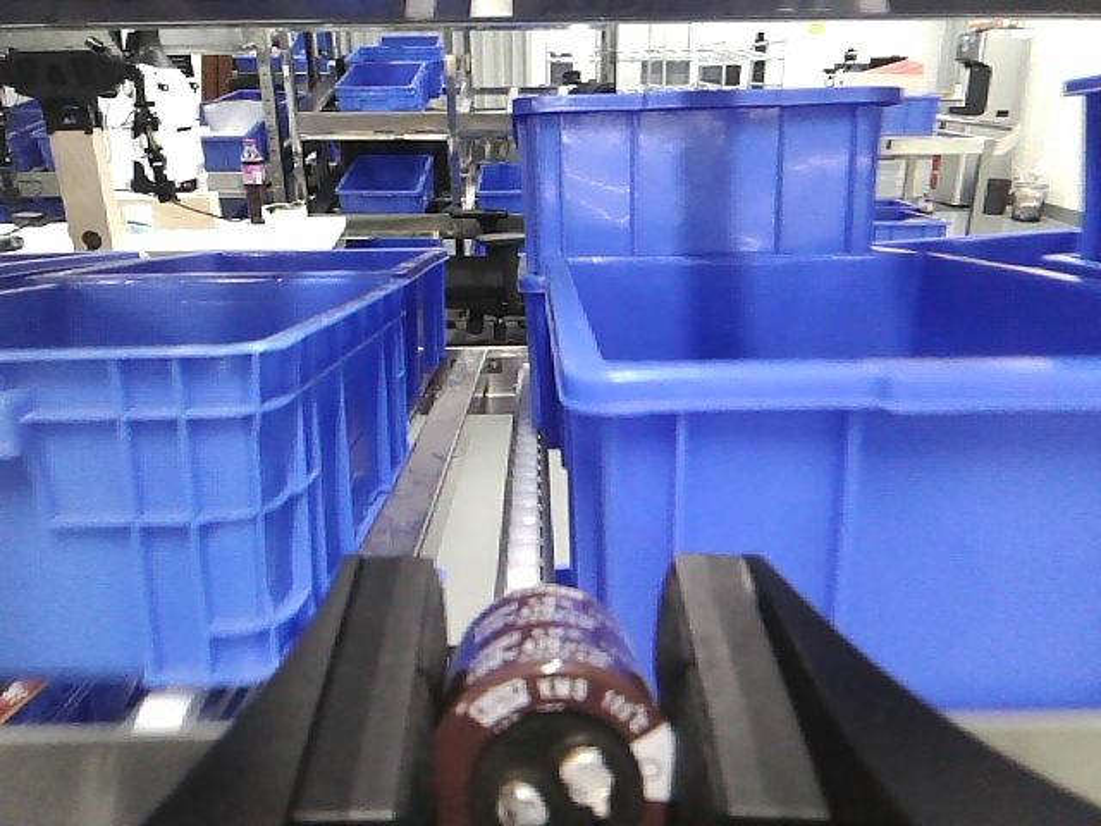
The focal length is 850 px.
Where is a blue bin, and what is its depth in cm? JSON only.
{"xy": [878, 422], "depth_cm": 32.7}
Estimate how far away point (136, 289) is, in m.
0.768
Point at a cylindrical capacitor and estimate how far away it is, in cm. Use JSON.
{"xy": [553, 735], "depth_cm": 8.9}
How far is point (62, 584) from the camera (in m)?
0.401
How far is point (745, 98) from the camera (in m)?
0.772
